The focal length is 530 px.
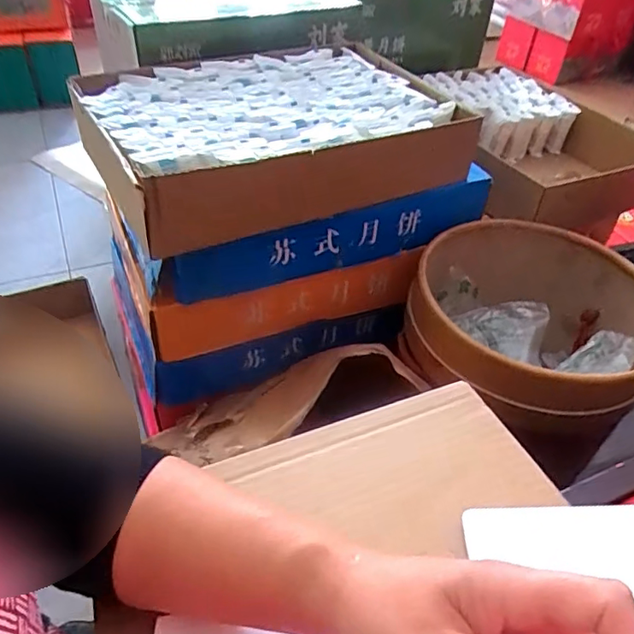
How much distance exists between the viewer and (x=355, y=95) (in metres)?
0.777

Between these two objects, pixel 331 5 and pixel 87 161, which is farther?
pixel 87 161

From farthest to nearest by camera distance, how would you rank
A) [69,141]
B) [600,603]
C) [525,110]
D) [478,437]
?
[69,141] > [525,110] > [478,437] > [600,603]

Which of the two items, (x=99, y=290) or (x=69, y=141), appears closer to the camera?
(x=99, y=290)

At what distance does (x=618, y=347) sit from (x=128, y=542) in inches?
26.62

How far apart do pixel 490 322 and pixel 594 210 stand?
12.03 inches

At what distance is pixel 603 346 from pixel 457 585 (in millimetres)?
596

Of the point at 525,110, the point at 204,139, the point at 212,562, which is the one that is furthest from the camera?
the point at 525,110

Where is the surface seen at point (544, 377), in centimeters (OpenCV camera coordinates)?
(24.2, 6.4, 56.7)

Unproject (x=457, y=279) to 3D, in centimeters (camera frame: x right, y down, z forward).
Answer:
(21.3, -5.6, 80.7)

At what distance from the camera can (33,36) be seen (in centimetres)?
168.9

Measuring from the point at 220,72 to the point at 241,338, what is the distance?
395 millimetres

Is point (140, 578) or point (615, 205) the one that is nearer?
point (140, 578)

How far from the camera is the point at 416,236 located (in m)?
0.787

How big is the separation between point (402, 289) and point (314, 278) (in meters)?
0.162

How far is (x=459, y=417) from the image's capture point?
0.409m

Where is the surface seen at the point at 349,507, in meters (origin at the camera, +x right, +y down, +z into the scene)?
(0.021, 0.126, 0.352)

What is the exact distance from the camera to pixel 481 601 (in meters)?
0.204

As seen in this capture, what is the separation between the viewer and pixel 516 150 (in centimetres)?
107.6

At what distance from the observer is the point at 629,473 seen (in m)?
0.406

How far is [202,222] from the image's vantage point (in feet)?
1.854

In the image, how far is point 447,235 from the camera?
2.551ft

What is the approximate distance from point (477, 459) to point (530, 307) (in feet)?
1.581
